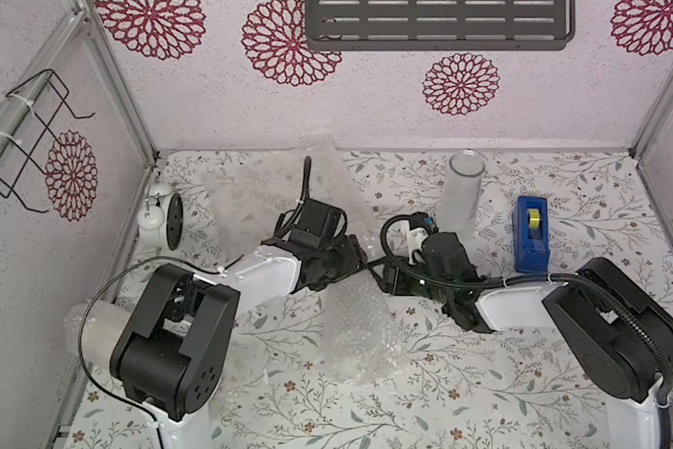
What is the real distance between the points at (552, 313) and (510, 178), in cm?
65.7
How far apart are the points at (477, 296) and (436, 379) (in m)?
0.223
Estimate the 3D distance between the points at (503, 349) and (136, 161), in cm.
94.0
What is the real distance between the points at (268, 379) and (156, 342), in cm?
41.5
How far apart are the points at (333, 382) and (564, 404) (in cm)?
39.1
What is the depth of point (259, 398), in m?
0.868
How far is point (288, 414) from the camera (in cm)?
85.6
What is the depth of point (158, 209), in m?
0.976
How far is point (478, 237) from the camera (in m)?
1.089
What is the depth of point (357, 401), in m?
0.868
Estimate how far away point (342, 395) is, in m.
0.876
